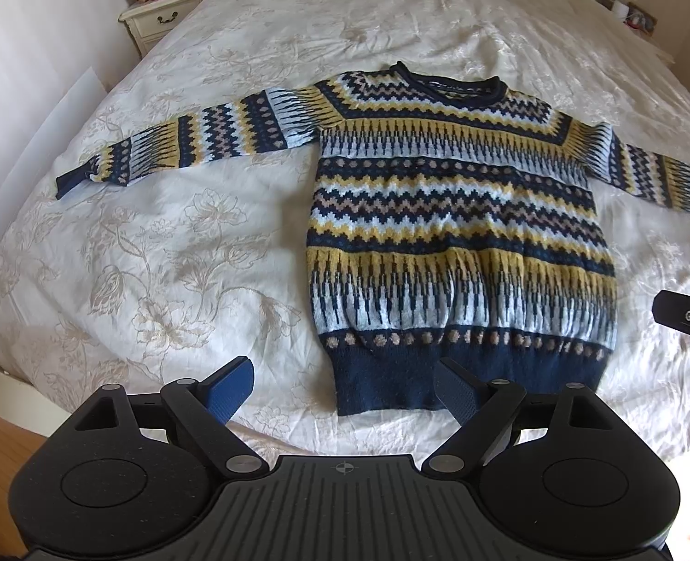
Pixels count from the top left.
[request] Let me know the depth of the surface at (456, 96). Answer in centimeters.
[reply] 50.1
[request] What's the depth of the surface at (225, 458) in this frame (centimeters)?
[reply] 6.2
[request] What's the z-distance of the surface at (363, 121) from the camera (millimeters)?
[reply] 468
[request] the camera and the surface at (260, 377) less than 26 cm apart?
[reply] no
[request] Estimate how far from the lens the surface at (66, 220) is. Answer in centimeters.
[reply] 36.7
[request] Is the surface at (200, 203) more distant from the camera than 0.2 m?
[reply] yes
